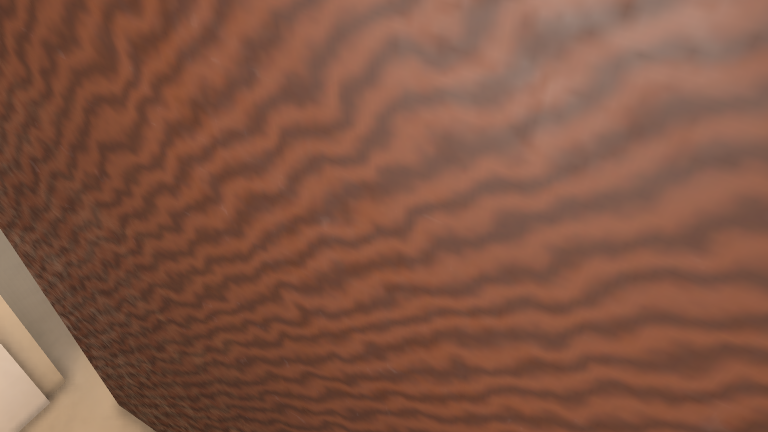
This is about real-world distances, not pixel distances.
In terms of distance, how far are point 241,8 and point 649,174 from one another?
0.992ft

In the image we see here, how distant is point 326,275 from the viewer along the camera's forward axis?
0.598 metres

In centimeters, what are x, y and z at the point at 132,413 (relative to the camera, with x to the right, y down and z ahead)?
(-73.4, 57.6, 168.0)

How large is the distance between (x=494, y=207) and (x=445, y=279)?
0.106 m

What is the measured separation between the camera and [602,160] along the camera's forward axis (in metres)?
0.343

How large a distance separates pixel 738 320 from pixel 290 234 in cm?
39.1

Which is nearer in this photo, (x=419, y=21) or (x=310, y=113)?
(x=419, y=21)

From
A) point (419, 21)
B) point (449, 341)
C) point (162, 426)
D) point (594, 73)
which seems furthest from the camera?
point (162, 426)

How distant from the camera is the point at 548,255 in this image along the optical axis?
1.359 ft

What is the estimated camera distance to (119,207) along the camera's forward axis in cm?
77.7

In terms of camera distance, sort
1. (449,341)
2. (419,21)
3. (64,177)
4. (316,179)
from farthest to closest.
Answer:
1. (64,177)
2. (449,341)
3. (316,179)
4. (419,21)

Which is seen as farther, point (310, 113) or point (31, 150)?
point (31, 150)

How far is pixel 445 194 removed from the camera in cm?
43.1

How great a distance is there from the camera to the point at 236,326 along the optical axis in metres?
0.821

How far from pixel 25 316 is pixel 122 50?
1763 mm

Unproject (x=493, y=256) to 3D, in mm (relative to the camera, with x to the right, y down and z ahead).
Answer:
(85, 31, 446)

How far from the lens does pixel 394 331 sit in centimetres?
59.6

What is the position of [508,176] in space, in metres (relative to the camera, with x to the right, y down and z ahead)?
(0.084, -0.027, 0.389)

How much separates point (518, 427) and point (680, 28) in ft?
1.419

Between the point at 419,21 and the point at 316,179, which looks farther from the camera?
the point at 316,179

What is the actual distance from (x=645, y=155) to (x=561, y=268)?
11.6 cm

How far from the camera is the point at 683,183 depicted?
1.066ft

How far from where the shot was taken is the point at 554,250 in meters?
0.408
